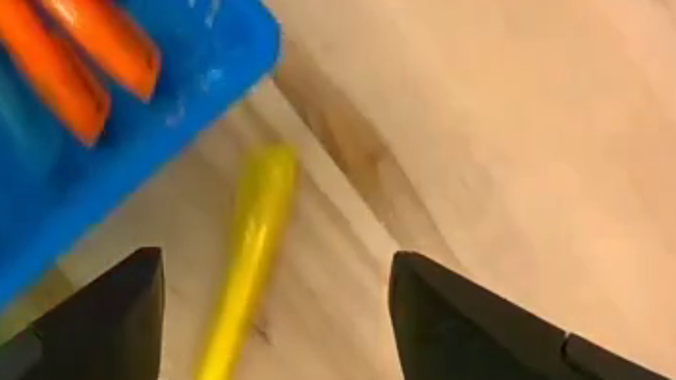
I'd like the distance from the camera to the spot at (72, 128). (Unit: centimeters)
17.1 centimeters.
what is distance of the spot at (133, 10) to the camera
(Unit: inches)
6.8 inches.
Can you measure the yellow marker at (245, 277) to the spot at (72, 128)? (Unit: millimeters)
67 millimeters.
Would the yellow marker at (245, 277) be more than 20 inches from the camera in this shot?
Nope.
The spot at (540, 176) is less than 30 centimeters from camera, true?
Yep.
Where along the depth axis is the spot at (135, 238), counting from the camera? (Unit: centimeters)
18.5 centimeters.
